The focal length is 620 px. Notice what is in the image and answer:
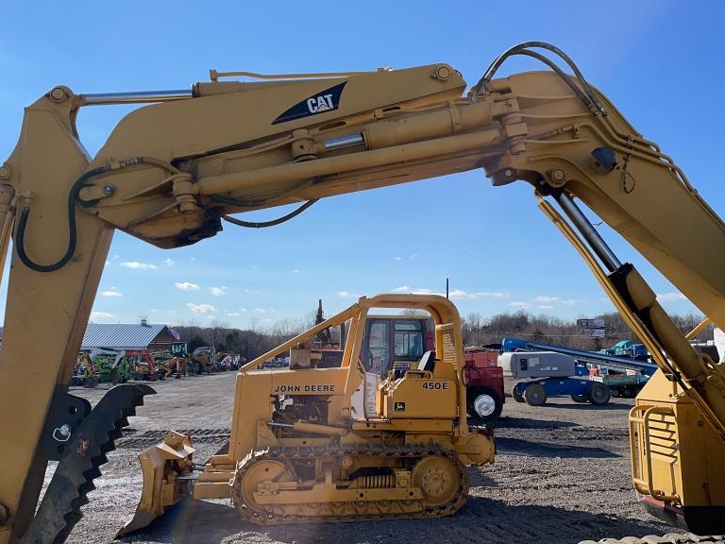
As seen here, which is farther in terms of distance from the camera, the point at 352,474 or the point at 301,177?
the point at 352,474

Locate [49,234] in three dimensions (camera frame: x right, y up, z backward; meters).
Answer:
(-2.15, 0.26, -4.43)

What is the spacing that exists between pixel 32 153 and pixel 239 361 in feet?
182

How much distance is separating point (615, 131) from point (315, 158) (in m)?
2.36

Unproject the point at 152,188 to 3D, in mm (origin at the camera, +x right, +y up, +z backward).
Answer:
(-1473, 588, -4479)

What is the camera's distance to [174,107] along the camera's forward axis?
182 inches

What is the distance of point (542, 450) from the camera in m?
12.6

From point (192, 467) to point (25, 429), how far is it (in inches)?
175

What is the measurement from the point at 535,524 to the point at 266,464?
318cm

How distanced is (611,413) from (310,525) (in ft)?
48.2

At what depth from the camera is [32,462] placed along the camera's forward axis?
13.9 feet

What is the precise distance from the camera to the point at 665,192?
4.72 meters

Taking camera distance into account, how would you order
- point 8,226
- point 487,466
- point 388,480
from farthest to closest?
1. point 487,466
2. point 388,480
3. point 8,226

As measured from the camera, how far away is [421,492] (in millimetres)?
7525

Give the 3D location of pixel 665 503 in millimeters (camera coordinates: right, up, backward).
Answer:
(2559, -1961, -5122)

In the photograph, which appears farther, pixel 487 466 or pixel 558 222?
pixel 487 466

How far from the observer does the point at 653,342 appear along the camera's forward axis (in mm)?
4698

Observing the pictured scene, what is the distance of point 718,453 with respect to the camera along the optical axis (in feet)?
15.7

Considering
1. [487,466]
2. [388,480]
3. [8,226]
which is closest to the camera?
[8,226]

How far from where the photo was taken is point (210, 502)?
27.6 feet

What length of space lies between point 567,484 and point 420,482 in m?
2.78

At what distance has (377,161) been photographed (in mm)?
4490

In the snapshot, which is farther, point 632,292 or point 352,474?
point 352,474
